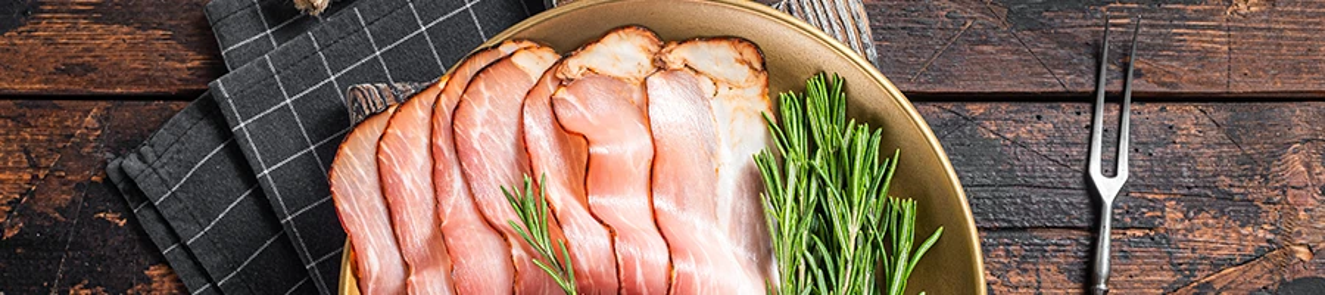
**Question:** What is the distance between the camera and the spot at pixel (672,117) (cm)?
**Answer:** 45.7cm

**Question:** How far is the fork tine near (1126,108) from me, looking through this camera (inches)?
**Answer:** 20.8in

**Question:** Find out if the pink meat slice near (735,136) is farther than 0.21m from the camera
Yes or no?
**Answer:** yes

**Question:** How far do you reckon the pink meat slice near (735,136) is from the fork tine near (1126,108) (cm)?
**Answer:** 20.0cm

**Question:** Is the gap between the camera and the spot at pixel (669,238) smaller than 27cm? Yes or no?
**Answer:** no

